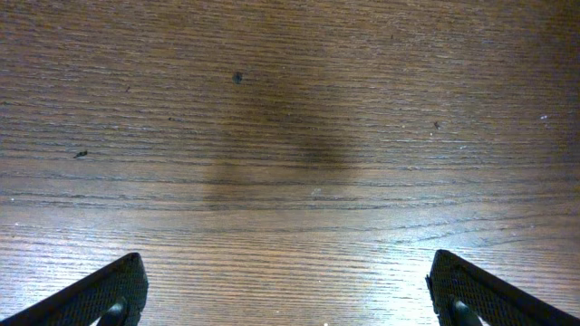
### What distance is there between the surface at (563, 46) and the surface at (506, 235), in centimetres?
8.2

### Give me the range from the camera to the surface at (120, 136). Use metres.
0.115

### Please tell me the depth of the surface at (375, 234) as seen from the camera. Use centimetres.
13.0

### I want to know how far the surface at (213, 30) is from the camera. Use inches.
4.3

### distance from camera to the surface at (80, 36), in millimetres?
107

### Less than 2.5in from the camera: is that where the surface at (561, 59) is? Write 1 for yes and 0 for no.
0

